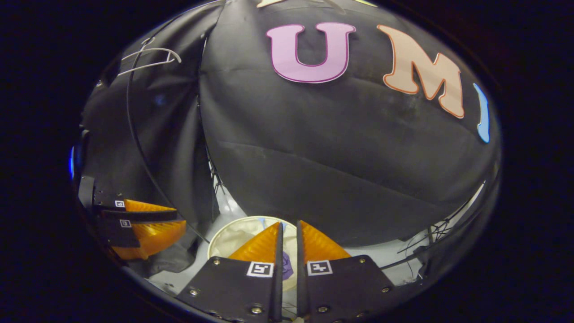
**Estimate depth: the surface at (x=278, y=259).**
About 7.1 cm

**Can you tell how far the surface at (x=366, y=201) is from the camera?**
About 45.2 cm

**Would you say the surface at (x=184, y=94) or the surface at (x=208, y=125) is farther from the camera?**
The surface at (x=208, y=125)

